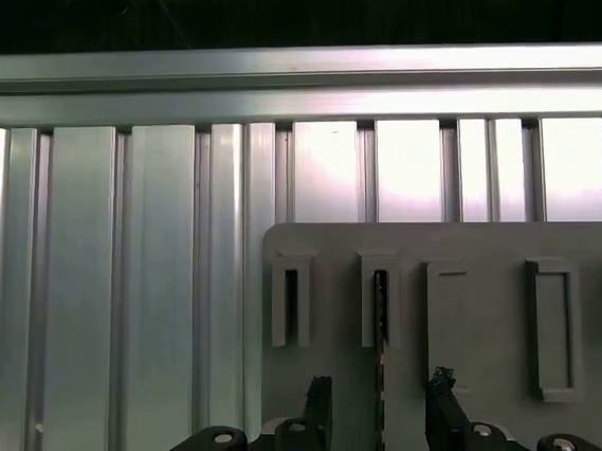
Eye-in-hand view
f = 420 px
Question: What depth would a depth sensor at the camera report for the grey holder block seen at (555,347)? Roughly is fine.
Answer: Approximately 18 cm

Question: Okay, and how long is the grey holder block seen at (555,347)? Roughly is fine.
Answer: Approximately 6 cm

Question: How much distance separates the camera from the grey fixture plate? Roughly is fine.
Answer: Approximately 19 cm

